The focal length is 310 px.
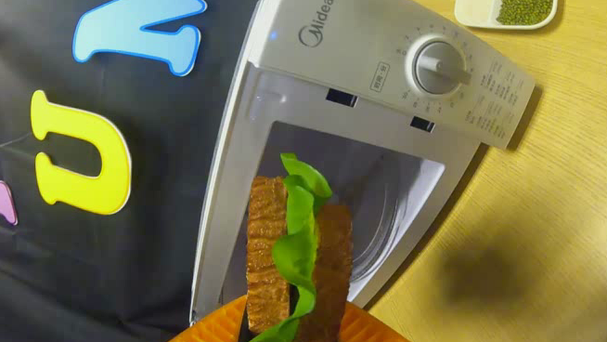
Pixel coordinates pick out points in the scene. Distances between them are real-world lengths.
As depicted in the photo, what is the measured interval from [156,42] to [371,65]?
1.649 feet

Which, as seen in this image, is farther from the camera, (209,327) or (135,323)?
(135,323)

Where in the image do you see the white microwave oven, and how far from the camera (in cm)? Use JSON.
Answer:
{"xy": [372, 66], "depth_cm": 16.4}

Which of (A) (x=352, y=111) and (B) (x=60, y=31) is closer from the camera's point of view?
(A) (x=352, y=111)

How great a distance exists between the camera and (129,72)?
1.617ft

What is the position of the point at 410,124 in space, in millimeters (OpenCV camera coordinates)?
(87, -43, 227)

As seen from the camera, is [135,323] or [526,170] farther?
[135,323]

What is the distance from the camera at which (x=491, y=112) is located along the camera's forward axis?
20.2 cm

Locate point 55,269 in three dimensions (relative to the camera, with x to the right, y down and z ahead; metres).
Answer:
(-0.726, 0.330, 0.594)

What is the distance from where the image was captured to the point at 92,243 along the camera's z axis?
2.053ft

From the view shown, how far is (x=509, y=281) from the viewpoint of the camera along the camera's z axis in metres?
0.210

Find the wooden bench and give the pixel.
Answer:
(576, 224)

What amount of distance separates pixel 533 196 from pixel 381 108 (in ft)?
0.562

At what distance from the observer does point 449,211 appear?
31.1 centimetres

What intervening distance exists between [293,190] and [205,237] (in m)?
0.175

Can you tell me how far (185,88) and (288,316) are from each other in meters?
0.555

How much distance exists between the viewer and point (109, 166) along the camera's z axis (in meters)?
0.559

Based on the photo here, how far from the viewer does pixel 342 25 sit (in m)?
0.147

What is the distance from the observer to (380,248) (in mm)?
342
